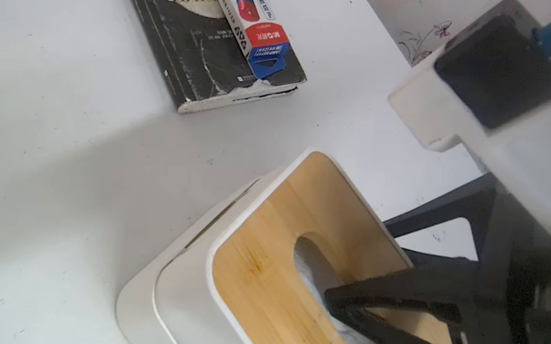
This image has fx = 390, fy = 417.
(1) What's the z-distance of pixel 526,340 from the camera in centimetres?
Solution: 16.9 centimeters
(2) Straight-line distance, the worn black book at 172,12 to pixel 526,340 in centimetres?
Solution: 30.6 centimeters
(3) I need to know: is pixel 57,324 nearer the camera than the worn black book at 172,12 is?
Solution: yes
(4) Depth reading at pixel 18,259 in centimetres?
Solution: 20.4 centimeters
